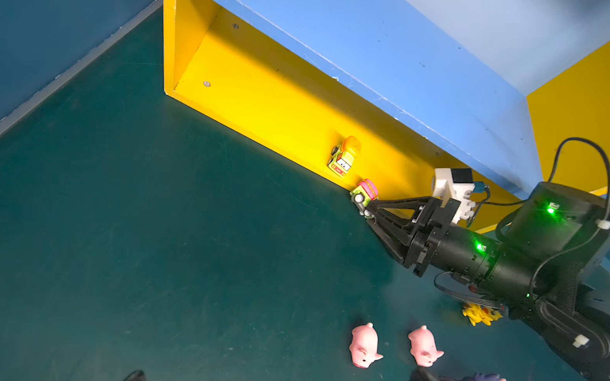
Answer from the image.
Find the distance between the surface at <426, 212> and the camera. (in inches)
approximately 13 in

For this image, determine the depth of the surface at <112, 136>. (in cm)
approximately 28 cm

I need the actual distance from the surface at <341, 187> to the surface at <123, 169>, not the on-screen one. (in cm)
approximately 29 cm

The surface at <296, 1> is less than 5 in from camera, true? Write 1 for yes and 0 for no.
0

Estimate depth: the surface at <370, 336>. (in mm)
approximately 307 mm

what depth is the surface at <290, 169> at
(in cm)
approximately 38 cm

